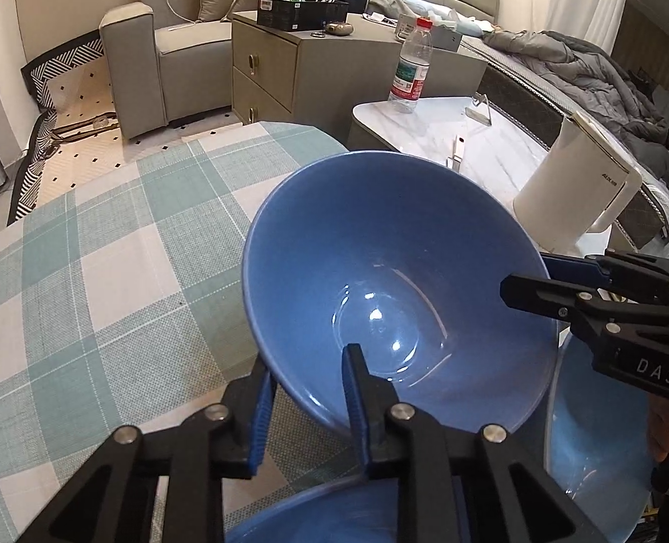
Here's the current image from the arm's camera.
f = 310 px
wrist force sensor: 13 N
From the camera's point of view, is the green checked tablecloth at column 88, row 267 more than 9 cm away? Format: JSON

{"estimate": true}

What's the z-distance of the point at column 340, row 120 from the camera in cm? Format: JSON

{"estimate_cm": 67.9}

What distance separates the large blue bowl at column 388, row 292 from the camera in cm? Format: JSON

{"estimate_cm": 20.5}

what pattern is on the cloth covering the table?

checks

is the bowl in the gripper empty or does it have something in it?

empty

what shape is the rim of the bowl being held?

round

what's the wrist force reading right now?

13 N

